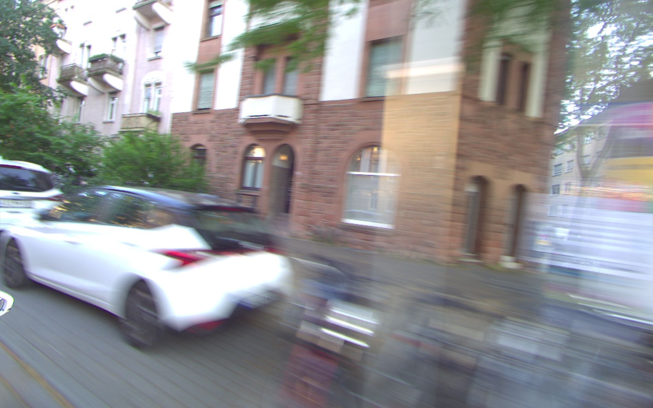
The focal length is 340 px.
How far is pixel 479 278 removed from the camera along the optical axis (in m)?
8.98

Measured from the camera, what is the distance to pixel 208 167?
16.6 m

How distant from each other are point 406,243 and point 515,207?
4.93 metres

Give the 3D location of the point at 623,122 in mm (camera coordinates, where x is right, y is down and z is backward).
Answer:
(1237, -364, -1406)

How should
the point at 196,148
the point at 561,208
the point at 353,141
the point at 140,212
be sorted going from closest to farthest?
the point at 140,212 → the point at 353,141 → the point at 196,148 → the point at 561,208

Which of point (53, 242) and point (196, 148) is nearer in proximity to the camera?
point (53, 242)

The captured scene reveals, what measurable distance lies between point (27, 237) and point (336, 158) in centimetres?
982

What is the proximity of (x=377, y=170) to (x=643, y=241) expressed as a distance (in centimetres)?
838

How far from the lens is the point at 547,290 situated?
8.75 meters

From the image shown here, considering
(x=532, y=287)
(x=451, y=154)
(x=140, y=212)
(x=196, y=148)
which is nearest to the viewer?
(x=140, y=212)

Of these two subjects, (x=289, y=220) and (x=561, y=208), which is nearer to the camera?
(x=289, y=220)

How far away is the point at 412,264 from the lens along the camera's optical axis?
398 inches

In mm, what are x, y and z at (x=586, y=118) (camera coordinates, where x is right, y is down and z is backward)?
(1083, -382, -1405)

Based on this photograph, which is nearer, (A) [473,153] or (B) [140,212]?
(B) [140,212]

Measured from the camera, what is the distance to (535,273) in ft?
39.7

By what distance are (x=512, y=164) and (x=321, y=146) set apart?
6931 millimetres

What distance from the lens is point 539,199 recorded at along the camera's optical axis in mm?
12425

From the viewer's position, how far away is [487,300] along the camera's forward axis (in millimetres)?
6870

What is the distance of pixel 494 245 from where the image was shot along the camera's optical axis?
1161cm

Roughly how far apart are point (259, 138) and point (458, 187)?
8.42 meters

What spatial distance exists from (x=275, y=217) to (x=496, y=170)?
894 centimetres

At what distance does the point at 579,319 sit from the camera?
617 cm

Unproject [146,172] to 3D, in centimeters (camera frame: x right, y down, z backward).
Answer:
(-675, -144, -1248)
